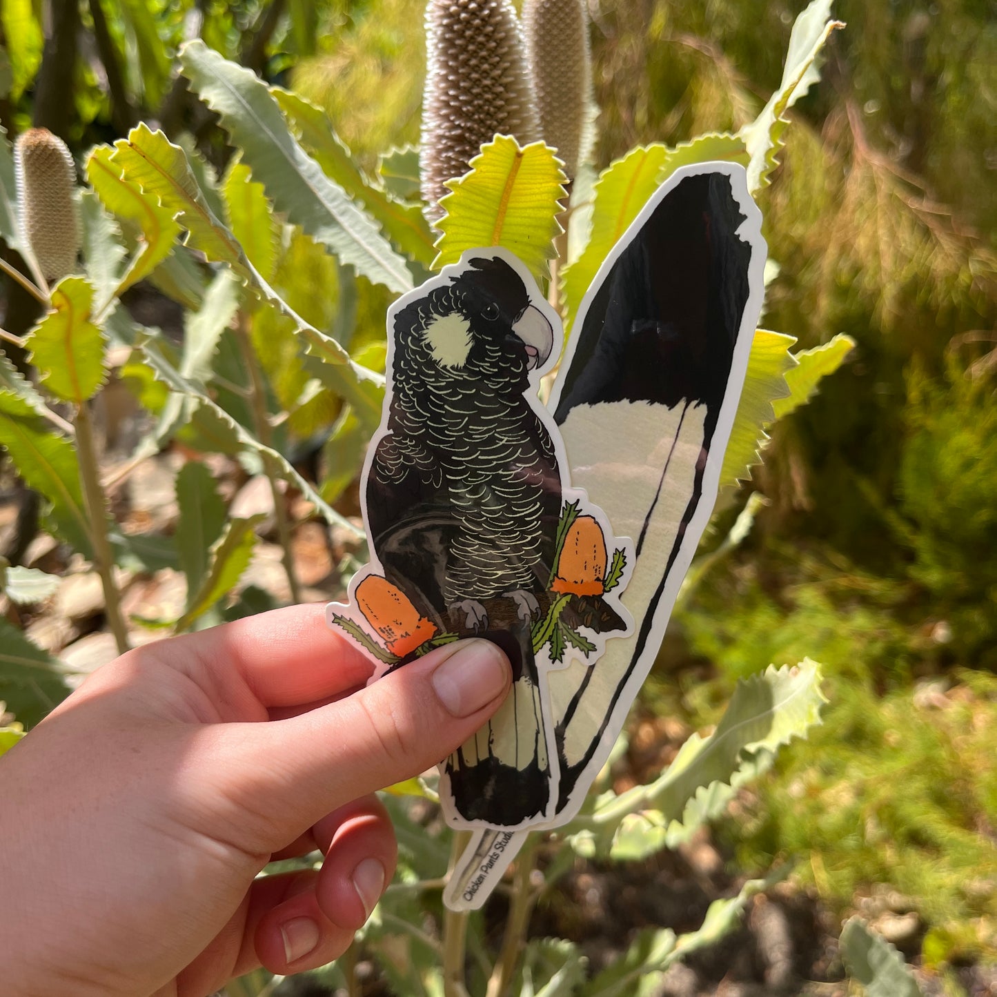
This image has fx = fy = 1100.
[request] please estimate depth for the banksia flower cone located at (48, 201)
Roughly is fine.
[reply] 51 cm
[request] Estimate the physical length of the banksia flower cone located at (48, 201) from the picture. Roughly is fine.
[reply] 7 cm
